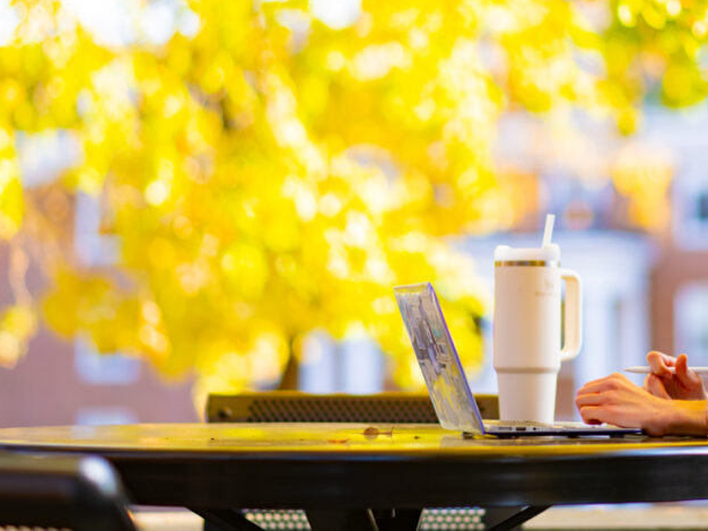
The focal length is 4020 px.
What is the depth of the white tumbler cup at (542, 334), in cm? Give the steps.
Opposite edges: (541, 247), (538, 423)
Physical span ~ 26.1 cm
Span in pixels = sqrt((541 - 538)**2 + (423 - 247)**2) = 176 px
Distance = focal length * physical span / span in pixels = 4020 * 26.1 / 176 = 596.1 cm
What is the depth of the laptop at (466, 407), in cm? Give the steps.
Opposite edges: (395, 287), (609, 436)
Physical span ~ 37.6 cm
Span in pixels = sqrt((609 - 395)**2 + (436 - 287)**2) = 261 px
Distance = focal length * physical span / span in pixels = 4020 * 37.6 / 261 = 579.1 cm
